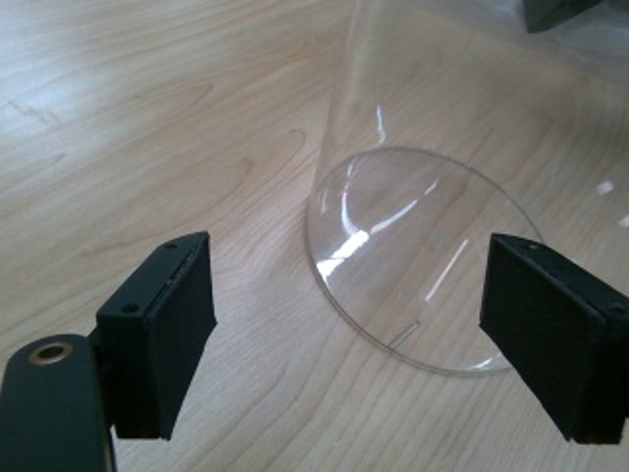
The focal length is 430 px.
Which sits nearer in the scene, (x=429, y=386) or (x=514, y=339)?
(x=514, y=339)

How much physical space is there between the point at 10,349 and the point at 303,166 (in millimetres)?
161

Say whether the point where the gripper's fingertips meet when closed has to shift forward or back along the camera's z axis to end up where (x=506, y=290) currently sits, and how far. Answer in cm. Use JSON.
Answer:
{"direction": "back", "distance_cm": 2.0}

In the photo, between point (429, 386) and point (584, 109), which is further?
point (584, 109)

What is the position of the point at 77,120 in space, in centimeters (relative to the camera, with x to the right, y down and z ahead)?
(-12.8, -6.2, 22.9)

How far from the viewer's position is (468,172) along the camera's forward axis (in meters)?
0.27

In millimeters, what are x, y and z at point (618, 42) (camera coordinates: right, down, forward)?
(178, -113, 249)

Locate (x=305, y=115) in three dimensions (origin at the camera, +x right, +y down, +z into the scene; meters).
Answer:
(-0.006, -0.077, 0.271)

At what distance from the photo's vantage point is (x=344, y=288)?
204 mm

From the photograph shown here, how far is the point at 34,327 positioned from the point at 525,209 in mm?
265

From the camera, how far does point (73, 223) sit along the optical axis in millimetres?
194

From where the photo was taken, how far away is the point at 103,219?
0.650 ft

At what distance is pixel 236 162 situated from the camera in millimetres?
236

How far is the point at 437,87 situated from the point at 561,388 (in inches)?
11.15

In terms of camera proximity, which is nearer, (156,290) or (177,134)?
(156,290)

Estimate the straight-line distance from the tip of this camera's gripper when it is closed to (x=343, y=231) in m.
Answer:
0.11

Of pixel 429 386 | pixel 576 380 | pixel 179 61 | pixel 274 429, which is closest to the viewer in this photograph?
pixel 576 380

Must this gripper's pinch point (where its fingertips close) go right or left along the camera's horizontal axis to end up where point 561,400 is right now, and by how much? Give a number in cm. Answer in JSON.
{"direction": "right", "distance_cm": 3.6}

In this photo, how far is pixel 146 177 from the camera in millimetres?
217

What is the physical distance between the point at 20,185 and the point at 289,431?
167mm

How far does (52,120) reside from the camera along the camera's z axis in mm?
225

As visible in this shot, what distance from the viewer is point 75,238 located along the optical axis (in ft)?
0.62

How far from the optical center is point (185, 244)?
0.09m

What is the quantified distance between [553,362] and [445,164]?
0.684 feet

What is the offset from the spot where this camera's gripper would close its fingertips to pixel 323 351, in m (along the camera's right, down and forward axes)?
(-0.005, 0.042, 0.071)

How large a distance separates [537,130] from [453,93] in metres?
0.07

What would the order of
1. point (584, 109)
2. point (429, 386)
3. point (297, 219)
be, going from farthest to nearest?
point (584, 109), point (297, 219), point (429, 386)
